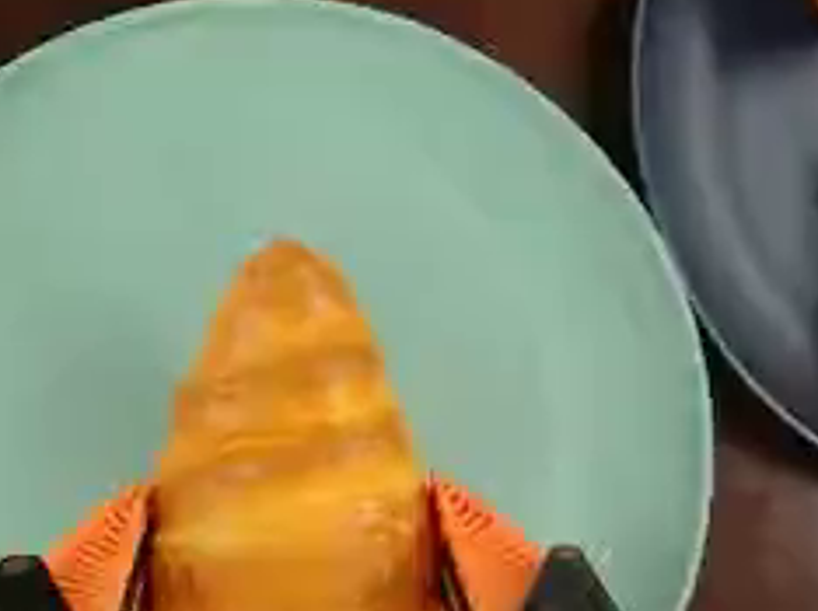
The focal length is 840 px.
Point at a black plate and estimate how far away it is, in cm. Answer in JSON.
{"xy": [781, 127], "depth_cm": 26.4}
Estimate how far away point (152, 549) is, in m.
0.176
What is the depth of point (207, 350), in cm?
18.1
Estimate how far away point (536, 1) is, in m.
0.260
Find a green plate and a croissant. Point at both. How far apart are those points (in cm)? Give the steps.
Green plate: pixel (29, 277), depth ≈ 23.5 cm
Croissant: pixel (291, 581), depth ≈ 16.7 cm
Offset in the image plane ≈ 10.1 cm
Depth offset = 23.5 - 16.7 = 6.8 cm
Distance = √(offset in the image plane² + depth offset²) = √(10.1² + 6.8²) = 12.2 cm
